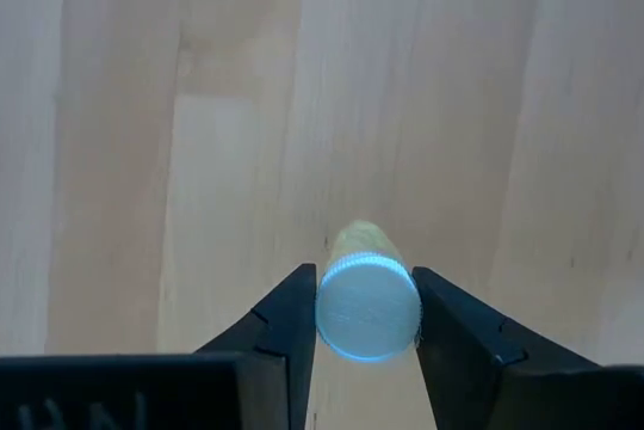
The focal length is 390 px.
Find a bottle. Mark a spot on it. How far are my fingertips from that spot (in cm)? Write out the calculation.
Where the fingertips would meet: pixel (369, 286), depth ≈ 11.0 cm
Bottle: pixel (365, 309), depth ≈ 9.2 cm
Forward = object depth - fingertip depth = 9.2 - 11.0 = -1.8 cm
Right of the fingertips ≈ -0.3 cm
Down from the fingertips ≈ 0.3 cm
Straight-line distance = √(forward² + right² + down²) = √((-1.8)² + (-0.3)² + 0.3²) = 1.8 cm
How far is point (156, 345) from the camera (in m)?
0.17
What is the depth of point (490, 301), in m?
0.17
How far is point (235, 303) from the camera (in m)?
0.17
